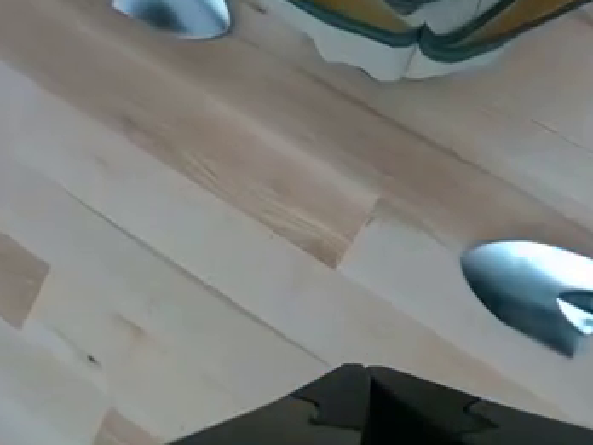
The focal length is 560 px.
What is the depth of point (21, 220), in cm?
32.5
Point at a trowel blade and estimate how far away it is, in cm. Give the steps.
Position in the image: (542, 285)
Edges: (525, 333), (554, 247)
Size in pixels = √((554 − 525)² + (333 − 247)²) = 91 px
Real size ≈ 4.3 cm
Distance from the camera = focal length × real size ÷ size in pixels = 560 × 4.3 ÷ 91 = 26.5 cm
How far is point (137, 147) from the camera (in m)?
0.304
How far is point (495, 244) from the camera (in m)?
0.265
